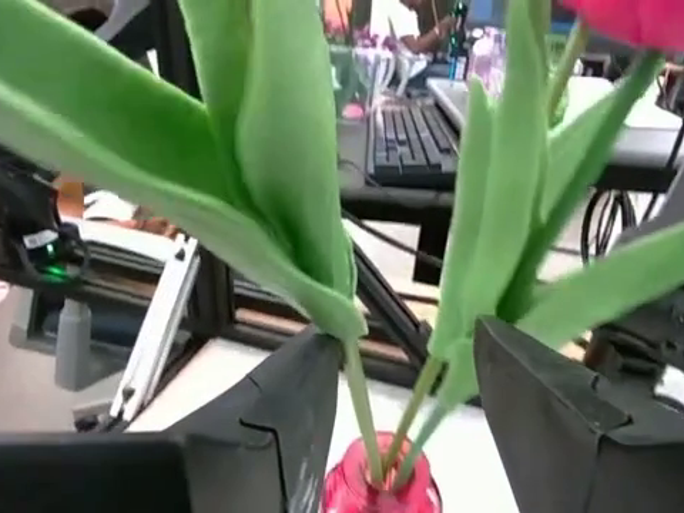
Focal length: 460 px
depth difference (the surface at 154,385 farther than the surface at 167,485): 34.6 cm
the surface at 384,307 camera range: 37.3 cm
camera range to the surface at 431,232: 65.5 cm
measured distance the surface at 384,307 to the surface at 319,365: 29.9 cm
